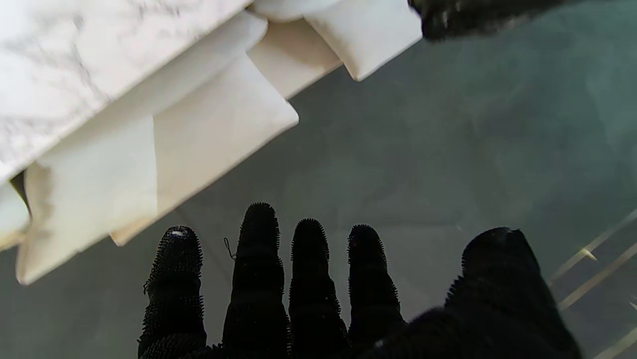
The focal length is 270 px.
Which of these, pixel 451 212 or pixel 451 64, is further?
pixel 451 64

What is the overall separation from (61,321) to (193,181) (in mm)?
261

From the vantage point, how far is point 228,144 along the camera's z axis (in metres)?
0.423

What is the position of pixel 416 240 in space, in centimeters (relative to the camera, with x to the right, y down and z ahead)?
(16.2, 8.8, 42.0)

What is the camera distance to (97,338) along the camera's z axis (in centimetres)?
36.7

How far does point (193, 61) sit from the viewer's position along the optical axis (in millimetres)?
414

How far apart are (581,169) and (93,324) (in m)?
0.782

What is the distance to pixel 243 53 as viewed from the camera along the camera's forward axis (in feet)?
1.466

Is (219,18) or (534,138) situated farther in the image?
(534,138)

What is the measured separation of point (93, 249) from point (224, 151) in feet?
0.764

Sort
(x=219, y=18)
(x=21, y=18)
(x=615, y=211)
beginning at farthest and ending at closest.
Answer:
(x=615, y=211) → (x=219, y=18) → (x=21, y=18)

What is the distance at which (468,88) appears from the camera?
0.475 m

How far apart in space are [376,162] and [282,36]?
0.270m

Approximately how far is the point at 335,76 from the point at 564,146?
0.401 metres

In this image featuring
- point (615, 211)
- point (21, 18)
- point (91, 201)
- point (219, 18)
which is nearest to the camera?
point (21, 18)

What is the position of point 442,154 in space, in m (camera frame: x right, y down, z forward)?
(0.217, -0.047, 0.451)

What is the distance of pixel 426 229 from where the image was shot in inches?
16.74

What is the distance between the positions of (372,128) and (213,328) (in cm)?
38.2

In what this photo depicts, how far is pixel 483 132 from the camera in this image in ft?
1.509

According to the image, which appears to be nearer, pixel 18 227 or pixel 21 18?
pixel 21 18

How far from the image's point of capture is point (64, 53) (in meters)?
0.240

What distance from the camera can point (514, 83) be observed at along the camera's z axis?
476 millimetres

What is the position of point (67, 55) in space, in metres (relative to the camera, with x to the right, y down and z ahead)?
(-0.221, -0.116, 0.242)
